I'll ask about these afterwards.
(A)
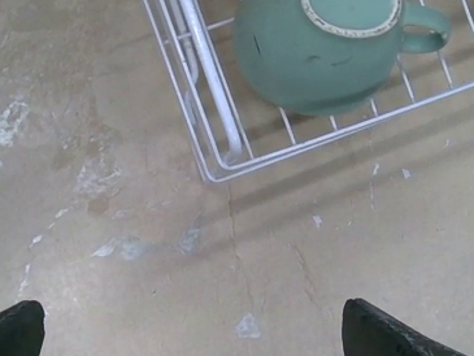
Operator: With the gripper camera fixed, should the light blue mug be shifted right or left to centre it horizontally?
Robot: Left.
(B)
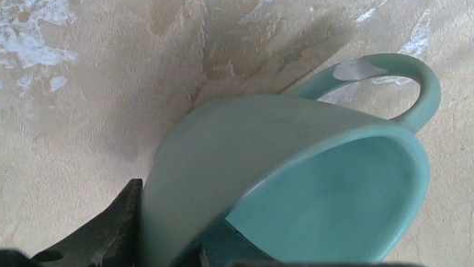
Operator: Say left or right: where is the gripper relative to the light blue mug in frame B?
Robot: Left.
